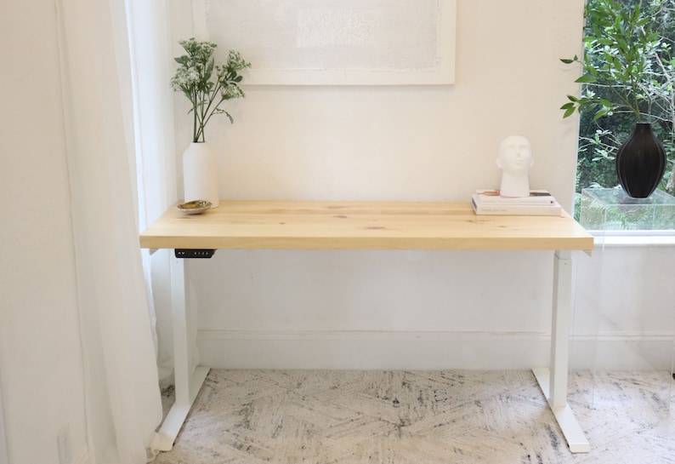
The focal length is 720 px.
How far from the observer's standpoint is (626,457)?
2230mm

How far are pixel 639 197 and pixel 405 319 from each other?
96 centimetres

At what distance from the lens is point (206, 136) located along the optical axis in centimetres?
263

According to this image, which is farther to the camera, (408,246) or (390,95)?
(390,95)

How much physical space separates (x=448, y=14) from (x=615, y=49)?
0.65 meters

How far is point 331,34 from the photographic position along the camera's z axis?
8.29 ft

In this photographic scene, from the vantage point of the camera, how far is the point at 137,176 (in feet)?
7.83

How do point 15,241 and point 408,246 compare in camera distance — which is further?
point 408,246

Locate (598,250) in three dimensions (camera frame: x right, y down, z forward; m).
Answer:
(0.88, 0.06, 2.45)

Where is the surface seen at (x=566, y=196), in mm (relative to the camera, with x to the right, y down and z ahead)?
(838, -131, 2648)

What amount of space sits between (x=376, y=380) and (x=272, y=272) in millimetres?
566

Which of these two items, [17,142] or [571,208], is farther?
[571,208]

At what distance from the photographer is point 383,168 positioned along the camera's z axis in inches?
104

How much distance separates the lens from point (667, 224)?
2.44 metres

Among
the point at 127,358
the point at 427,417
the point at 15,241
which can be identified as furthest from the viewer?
the point at 427,417

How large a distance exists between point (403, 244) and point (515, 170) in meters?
0.56

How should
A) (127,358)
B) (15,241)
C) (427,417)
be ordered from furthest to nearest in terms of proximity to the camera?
(427,417) > (127,358) > (15,241)

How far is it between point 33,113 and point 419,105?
1.36m

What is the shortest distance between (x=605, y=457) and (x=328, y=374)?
1.04m

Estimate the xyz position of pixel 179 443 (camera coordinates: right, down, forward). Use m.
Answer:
(-0.51, 0.68, 2.33)

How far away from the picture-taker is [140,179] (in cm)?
241

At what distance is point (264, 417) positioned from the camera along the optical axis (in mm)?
2486

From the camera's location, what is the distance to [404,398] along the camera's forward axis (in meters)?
2.61
